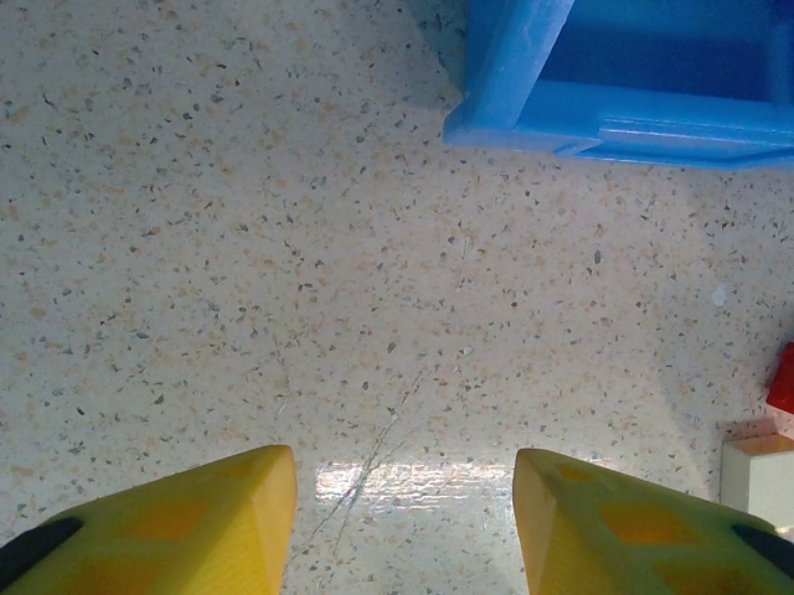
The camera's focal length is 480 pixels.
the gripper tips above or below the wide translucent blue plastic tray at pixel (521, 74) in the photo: below
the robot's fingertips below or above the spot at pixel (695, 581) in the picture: above
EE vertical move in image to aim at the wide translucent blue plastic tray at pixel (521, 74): up
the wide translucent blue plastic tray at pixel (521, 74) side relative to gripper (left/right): right
